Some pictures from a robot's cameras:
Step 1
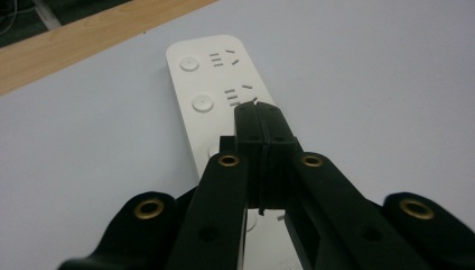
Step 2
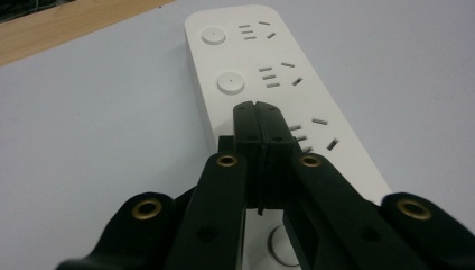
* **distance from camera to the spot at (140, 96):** 17.0 centimetres
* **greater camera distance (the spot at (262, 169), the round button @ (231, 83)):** the round button @ (231, 83)
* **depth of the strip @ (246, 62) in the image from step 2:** 14.4 centimetres
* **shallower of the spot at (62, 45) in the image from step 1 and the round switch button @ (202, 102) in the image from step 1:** the round switch button @ (202, 102) in the image from step 1
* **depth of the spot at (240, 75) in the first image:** 19.4 centimetres
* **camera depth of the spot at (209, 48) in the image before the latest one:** 20.8 centimetres
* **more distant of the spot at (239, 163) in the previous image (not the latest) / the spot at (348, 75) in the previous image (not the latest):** the spot at (348, 75) in the previous image (not the latest)
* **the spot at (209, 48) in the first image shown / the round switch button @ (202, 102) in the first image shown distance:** 6.1 centimetres
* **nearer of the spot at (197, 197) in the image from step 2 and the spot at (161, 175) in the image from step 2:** the spot at (197, 197) in the image from step 2
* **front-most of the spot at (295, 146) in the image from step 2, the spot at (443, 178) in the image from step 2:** the spot at (295, 146) in the image from step 2
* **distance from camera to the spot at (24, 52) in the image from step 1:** 26.9 centimetres
